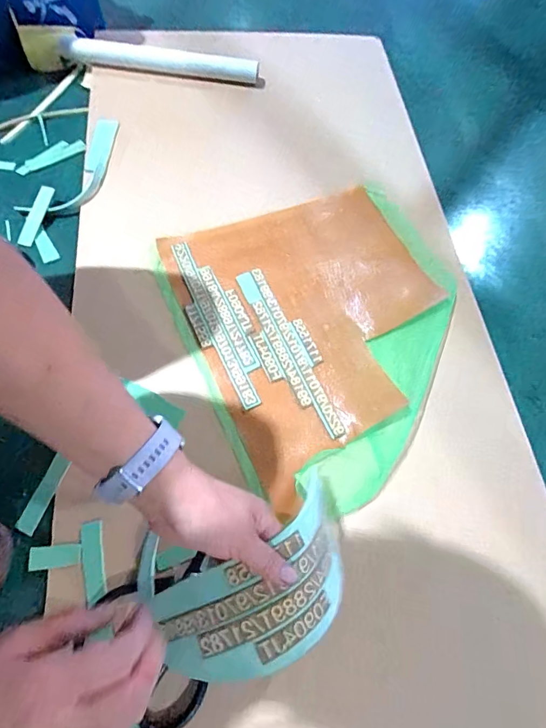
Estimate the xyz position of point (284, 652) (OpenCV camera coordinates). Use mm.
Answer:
(9, 216, 305)

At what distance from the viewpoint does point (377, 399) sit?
1.581 feet

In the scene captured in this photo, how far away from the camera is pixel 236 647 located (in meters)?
0.309

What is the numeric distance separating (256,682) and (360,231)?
21.63 inches

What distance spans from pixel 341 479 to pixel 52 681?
1.009 feet

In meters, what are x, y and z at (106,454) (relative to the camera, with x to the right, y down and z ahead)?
(-0.114, 0.061, 0.278)

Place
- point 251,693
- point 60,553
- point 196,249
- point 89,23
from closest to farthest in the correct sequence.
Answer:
1. point 251,693
2. point 60,553
3. point 196,249
4. point 89,23

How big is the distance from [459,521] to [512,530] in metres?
0.052

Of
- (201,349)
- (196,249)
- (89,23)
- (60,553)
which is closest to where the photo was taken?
(60,553)

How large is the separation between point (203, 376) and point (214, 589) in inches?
9.51

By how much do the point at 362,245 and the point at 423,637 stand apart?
1.557ft

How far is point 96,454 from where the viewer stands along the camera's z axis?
27.9cm

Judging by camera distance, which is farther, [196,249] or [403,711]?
[196,249]

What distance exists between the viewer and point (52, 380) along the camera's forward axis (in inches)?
9.99

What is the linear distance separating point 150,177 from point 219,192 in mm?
154

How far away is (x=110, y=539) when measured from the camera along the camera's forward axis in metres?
0.426

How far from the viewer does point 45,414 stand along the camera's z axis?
26.4 cm

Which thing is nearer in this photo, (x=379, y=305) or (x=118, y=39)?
(x=379, y=305)

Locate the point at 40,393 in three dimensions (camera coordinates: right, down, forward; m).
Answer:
(-0.146, 0.019, 0.257)

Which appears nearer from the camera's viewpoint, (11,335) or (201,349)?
(11,335)

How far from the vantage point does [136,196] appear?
0.913 metres

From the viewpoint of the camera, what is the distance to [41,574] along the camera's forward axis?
404 mm

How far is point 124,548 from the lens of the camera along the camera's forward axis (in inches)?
16.81
